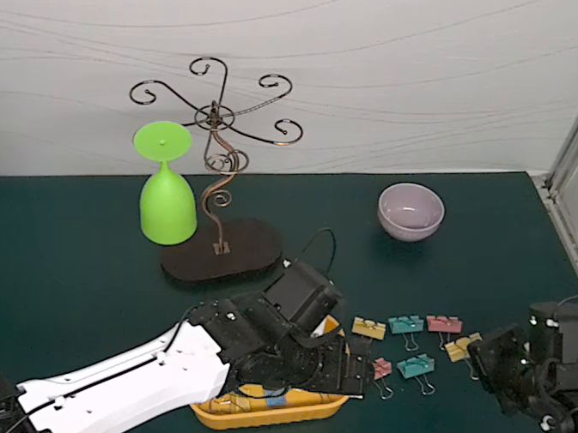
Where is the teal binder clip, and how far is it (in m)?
(409, 326), 0.999 m
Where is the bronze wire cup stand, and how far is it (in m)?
(222, 248), 1.109 m
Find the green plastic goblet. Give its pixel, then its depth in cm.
(168, 212), 88.5 cm
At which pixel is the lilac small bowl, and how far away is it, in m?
(409, 212), 1.166 m
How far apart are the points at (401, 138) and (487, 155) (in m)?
0.18
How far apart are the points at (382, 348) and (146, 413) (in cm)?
57.6
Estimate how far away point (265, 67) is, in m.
0.94
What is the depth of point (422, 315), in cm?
103.7
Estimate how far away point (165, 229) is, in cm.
92.0
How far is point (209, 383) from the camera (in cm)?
56.1
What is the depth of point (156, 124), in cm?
83.9
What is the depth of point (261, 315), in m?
0.63
